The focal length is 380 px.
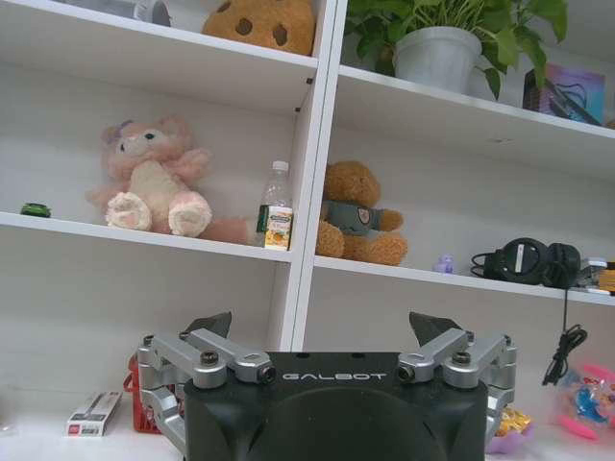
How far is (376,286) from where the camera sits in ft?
2.987

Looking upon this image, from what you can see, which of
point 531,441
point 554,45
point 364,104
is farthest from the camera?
point 554,45

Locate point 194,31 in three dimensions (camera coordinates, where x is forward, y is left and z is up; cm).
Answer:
(85.8, 25.0, 46.6)

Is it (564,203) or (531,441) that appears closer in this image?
(531,441)

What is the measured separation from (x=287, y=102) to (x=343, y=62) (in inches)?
6.91

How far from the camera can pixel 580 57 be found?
1011 millimetres

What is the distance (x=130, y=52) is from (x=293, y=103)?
32.8 cm

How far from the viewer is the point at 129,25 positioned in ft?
2.000

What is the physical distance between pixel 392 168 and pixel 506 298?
1.481 feet

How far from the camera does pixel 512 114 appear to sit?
0.738 metres

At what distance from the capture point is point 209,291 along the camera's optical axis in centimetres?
83.8

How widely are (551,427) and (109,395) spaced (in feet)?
3.455

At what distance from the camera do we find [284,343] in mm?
626

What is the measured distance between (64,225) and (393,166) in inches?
27.93

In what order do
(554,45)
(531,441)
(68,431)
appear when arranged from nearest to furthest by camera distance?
(68,431) < (531,441) < (554,45)

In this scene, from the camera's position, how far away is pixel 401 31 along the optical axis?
709 mm

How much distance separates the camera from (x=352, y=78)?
2.230 feet

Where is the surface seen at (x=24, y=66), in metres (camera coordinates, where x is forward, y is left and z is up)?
(0.797, 0.596, 0.357)

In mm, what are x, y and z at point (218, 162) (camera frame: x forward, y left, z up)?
(860, 194, 162)

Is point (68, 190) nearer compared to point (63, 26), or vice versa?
point (63, 26)

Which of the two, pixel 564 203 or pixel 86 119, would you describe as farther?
pixel 564 203

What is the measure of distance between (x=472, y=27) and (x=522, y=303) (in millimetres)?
684

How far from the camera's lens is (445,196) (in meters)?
0.957
